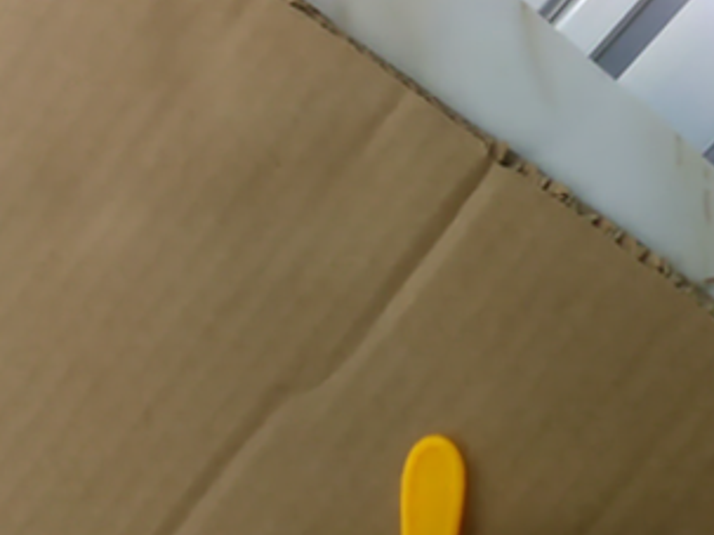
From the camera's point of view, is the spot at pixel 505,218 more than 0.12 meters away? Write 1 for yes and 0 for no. 1
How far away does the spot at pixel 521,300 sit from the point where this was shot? 0.279 meters
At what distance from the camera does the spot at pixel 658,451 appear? 0.272 meters
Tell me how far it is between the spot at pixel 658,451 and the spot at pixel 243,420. 0.112 meters
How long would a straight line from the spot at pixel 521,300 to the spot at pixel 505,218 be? 0.022 meters
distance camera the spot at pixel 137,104 0.301 meters
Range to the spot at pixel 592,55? 0.284 meters
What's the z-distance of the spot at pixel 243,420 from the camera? 0.296 meters
